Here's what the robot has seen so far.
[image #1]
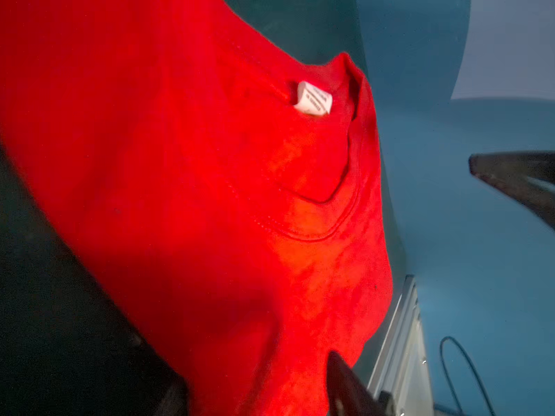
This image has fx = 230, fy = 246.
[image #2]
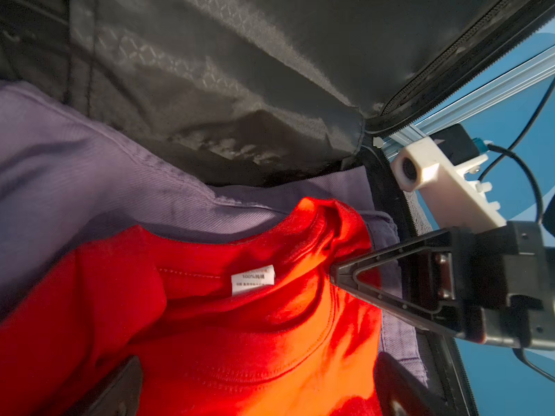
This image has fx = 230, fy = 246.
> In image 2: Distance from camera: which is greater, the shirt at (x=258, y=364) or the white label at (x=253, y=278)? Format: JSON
{"result": "white label"}
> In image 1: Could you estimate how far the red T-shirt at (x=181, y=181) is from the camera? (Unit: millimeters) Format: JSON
{"result_mm": 80}
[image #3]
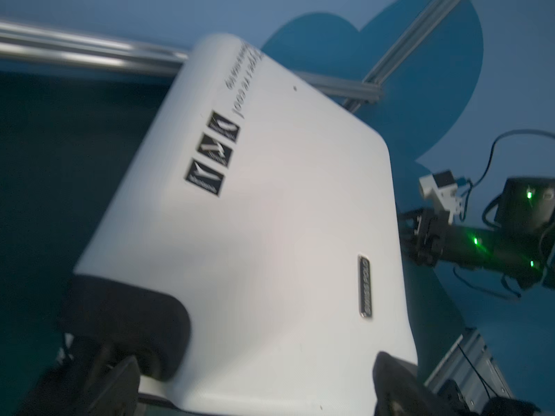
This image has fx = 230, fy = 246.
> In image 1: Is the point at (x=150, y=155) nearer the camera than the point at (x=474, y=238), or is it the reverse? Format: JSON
{"result": "point at (x=150, y=155)"}
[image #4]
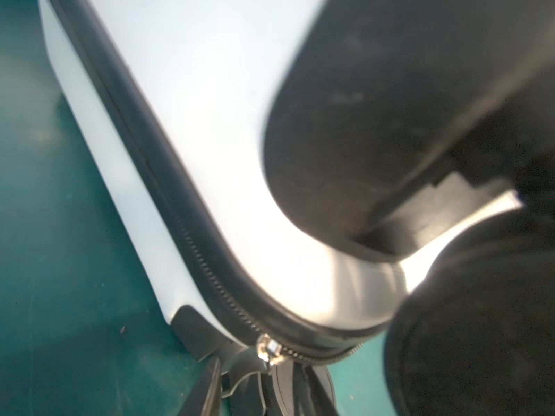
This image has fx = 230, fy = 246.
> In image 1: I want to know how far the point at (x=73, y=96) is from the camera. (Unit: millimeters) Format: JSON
{"result_mm": 64}
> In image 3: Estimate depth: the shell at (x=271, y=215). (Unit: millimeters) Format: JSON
{"result_mm": 199}
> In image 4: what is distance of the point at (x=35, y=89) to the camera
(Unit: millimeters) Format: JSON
{"result_mm": 199}
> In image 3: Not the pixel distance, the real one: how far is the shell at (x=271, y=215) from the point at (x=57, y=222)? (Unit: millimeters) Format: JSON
{"result_mm": 282}
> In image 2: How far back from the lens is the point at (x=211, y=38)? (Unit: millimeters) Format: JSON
{"result_mm": 113}
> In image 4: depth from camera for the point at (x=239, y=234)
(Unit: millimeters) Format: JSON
{"result_mm": 70}
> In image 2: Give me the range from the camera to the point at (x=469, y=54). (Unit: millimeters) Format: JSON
{"result_mm": 216}
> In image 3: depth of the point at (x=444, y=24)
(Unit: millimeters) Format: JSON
{"result_mm": 605}
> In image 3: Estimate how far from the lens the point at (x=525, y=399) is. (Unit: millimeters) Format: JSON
{"result_mm": 609}
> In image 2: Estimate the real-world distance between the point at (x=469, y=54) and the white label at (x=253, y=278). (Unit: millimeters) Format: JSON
{"result_mm": 250}
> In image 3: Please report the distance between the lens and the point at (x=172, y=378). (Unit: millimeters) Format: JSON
{"result_mm": 126}
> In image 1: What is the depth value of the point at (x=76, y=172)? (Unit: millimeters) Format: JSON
{"result_mm": 66}
